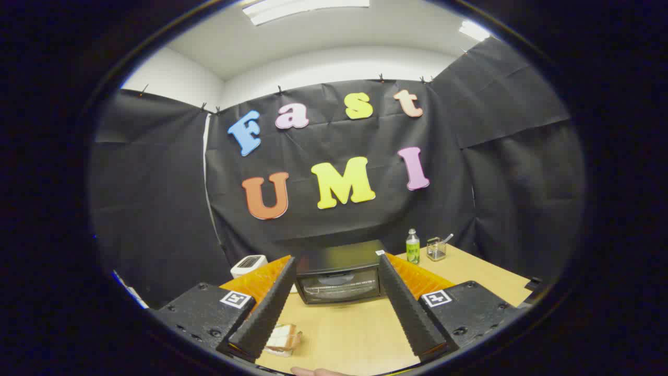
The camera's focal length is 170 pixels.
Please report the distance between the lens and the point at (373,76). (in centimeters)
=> It's about 114.0 cm away.
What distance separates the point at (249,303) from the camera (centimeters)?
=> Close to 5.9 cm.
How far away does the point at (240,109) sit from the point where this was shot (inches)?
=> It's about 42.1 in away.
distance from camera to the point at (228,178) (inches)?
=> 38.5 in from the camera.
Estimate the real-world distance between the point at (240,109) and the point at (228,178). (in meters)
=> 0.688 m or so.
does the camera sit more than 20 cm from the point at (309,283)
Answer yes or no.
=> Yes
